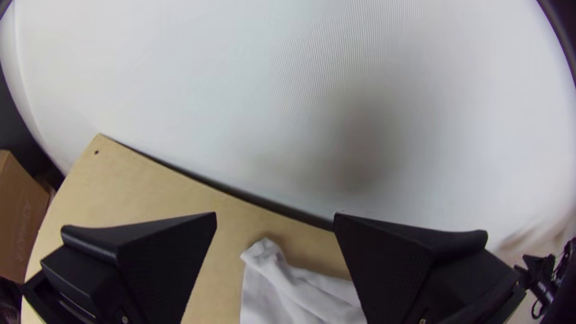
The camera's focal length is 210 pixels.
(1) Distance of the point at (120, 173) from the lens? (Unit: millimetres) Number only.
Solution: 203
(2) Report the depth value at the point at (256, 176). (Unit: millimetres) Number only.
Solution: 232
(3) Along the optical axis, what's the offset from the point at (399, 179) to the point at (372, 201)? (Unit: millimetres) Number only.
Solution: 37
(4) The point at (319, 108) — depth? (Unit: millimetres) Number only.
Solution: 150
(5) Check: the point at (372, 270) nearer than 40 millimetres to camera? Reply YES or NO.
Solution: NO
